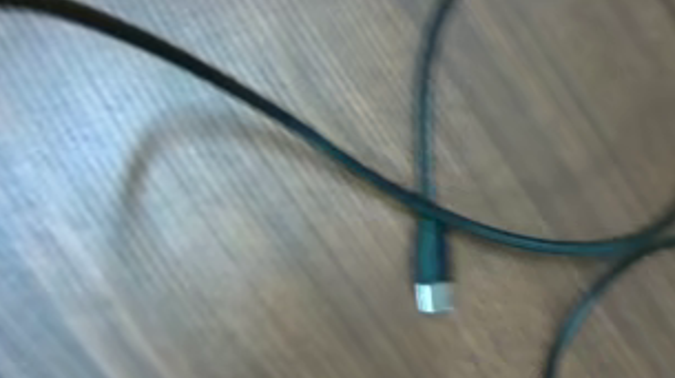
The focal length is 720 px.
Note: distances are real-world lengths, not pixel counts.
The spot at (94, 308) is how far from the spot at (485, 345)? About 0.099 metres.
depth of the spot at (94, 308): About 0.178 metres.
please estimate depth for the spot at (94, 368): About 0.177 metres.
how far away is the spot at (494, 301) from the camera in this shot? About 0.195 metres.
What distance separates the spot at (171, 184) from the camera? About 0.184 metres.
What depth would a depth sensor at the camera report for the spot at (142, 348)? About 0.179 metres.
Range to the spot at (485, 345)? About 0.194 metres.
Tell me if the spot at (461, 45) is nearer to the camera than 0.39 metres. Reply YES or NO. YES.
